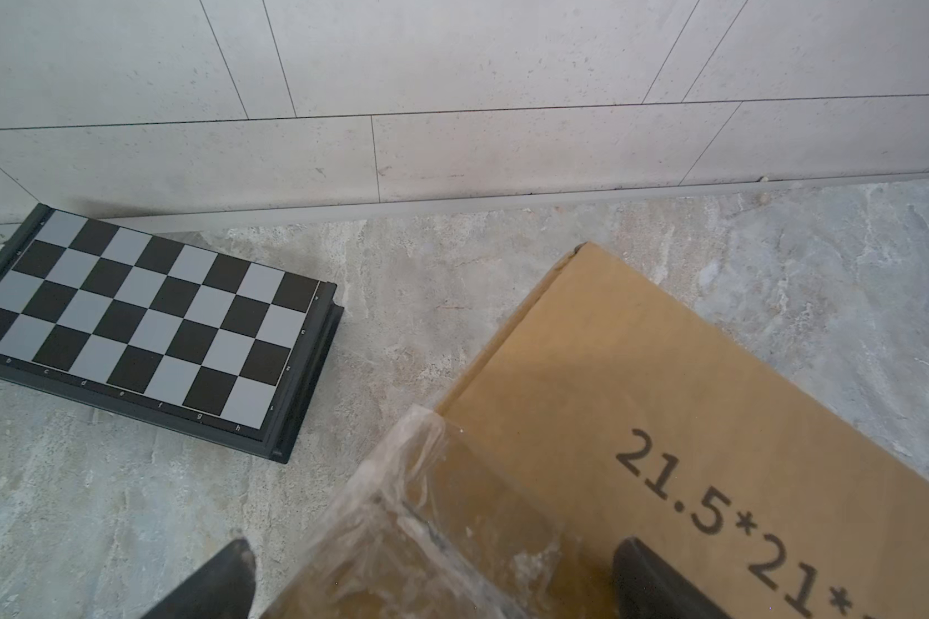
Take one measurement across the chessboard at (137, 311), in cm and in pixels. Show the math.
Actual size ~ 12.7 cm
Opposite edges: (109, 410), (160, 237)
Size in pixels = sqrt((160 - 109)**2 + (410 - 237)**2) = 180 px
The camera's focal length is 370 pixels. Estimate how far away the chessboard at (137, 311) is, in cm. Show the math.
Distance = focal length * actual size / size in pixels = 370 * 12.7 / 180 = 26.1 cm
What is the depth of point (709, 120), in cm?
34.9
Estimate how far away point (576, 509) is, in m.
0.097
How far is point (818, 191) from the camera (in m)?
0.394
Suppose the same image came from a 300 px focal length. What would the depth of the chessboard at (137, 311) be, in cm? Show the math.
Distance = focal length * actual size / size in pixels = 300 * 12.7 / 180 = 21.2 cm
